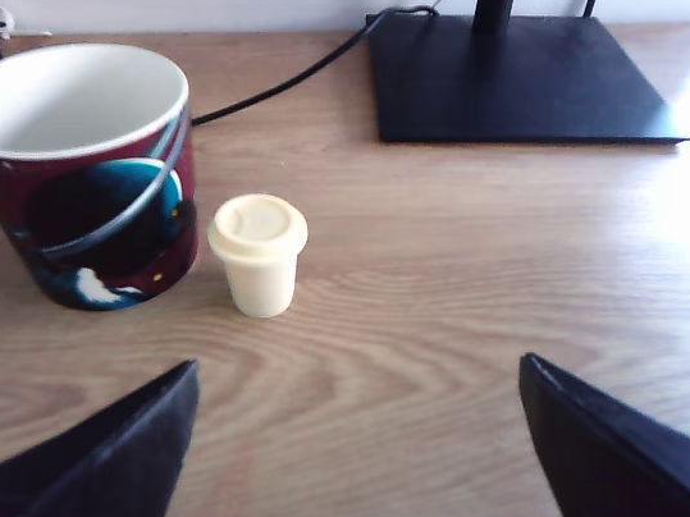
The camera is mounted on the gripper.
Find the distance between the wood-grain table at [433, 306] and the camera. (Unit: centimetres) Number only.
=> 24.7
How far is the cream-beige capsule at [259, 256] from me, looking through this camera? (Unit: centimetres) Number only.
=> 20.9
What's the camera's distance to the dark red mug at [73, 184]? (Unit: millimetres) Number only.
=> 187
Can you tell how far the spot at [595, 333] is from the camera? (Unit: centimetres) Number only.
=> 24.0
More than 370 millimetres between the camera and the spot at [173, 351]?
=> no
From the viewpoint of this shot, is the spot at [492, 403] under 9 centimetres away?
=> no
